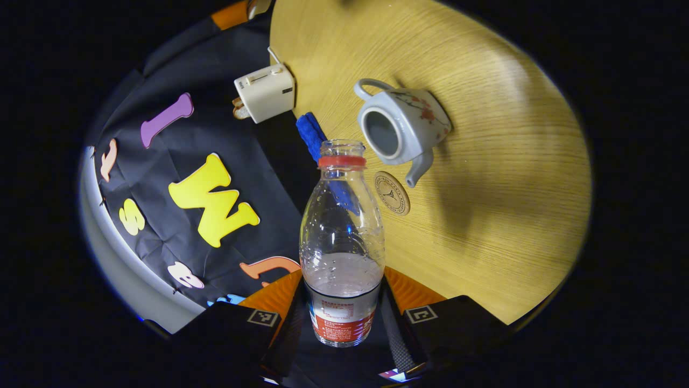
Q1. In this picture, how far from the camera is the boxy cream toaster at pixel x=265, y=92? Answer in a sentence.
A1. Looking through the camera, the boxy cream toaster at pixel x=265, y=92 is about 34.7 centimeters away.

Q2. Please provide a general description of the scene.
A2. A clear bottle containing some liquid stands in the foreground, near the gripper. Behind it, a pale teapot, a round disc, a blue item and a small cream toaster-shaped object are arranged around a light wood-grain surface. To the left, colorful letter shapes are spread across a black covering.

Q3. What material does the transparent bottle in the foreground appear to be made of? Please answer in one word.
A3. Plastic

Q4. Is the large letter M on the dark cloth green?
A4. No, the large letter M is yellow.

